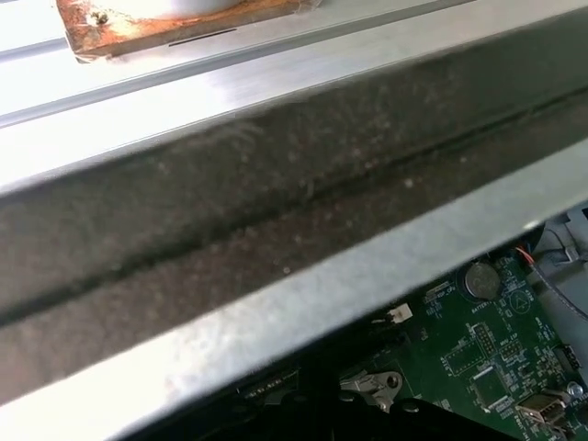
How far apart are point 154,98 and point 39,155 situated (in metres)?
0.070

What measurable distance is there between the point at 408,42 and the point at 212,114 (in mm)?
148

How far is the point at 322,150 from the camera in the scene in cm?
3.0

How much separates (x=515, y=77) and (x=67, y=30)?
24.9 cm

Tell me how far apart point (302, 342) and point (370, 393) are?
15.8 cm

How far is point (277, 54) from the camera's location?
9.20 inches

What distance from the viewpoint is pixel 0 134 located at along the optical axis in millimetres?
196

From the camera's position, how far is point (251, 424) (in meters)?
0.084

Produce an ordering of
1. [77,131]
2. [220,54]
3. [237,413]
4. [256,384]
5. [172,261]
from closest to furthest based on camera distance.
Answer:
[172,261]
[237,413]
[256,384]
[77,131]
[220,54]

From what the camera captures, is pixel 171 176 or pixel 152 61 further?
pixel 152 61

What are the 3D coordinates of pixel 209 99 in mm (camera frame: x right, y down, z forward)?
(-51, -76, 219)

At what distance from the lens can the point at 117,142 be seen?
20.4cm

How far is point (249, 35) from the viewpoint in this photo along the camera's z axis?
0.233m

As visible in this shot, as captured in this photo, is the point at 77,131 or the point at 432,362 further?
the point at 77,131

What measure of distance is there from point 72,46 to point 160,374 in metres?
0.242

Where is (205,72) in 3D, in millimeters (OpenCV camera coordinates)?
(-55, -94, 223)

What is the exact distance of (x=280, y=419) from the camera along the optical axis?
0.086 m

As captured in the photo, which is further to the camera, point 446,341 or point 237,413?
point 446,341

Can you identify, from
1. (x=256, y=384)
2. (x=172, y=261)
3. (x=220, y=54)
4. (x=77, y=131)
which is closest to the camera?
(x=172, y=261)

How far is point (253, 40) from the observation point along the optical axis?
0.763ft

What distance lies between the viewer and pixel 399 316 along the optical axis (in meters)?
0.166

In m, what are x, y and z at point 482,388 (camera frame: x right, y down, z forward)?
(0.094, 0.082, 0.180)

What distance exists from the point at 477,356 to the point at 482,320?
0.019m
